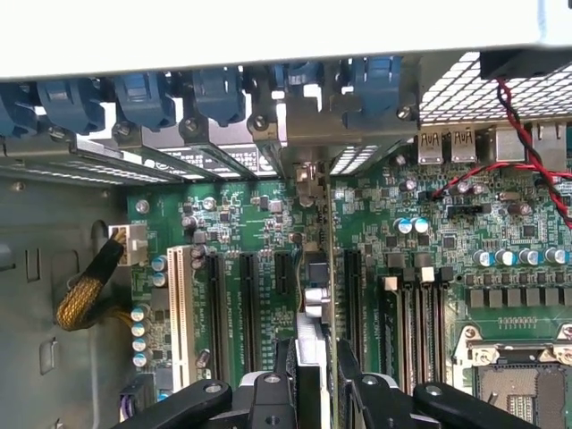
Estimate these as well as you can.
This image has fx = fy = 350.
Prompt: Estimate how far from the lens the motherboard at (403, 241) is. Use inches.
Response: About 8.2 inches.

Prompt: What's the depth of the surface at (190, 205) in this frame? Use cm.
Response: About 21.4 centimeters.

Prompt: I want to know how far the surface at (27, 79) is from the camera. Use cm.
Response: About 6.2 centimeters.

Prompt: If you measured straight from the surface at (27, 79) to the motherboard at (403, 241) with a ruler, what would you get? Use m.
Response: About 0.190 meters.

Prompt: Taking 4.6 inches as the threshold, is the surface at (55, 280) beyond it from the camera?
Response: Yes.

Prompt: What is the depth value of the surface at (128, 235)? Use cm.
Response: About 19.3 centimeters.

